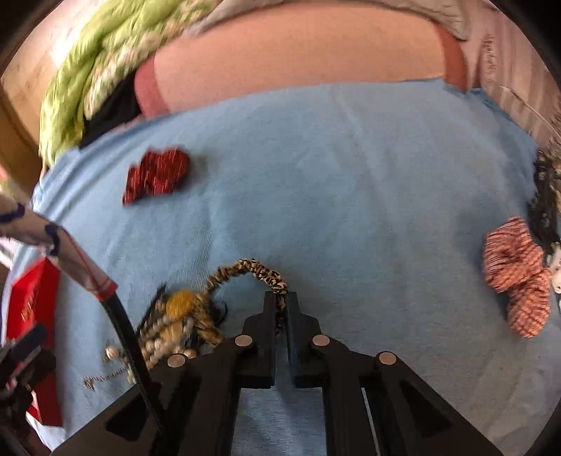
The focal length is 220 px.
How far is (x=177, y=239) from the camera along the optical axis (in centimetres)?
17.4

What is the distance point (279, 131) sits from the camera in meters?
0.229

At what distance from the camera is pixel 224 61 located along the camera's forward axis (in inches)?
11.64

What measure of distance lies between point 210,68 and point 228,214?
0.352 m

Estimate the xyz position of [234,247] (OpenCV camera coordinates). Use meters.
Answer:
(-0.032, 0.004, 0.159)

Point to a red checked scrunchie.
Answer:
(515,276)

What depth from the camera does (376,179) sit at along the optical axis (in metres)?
0.167

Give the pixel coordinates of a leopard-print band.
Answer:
(245, 268)

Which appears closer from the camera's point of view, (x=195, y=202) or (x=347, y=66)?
(x=195, y=202)

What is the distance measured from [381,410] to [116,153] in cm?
50.8

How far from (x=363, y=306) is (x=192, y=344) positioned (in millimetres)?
111

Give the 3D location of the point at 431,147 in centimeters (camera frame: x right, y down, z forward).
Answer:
(17.1, -10.5, 17.6)

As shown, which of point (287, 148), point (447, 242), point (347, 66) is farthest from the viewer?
point (347, 66)

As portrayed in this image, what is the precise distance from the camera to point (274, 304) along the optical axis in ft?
0.339

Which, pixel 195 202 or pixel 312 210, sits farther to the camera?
pixel 195 202

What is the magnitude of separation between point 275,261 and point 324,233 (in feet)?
0.130

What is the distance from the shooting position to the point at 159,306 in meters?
0.136

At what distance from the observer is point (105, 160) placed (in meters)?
0.320

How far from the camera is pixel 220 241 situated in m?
0.163
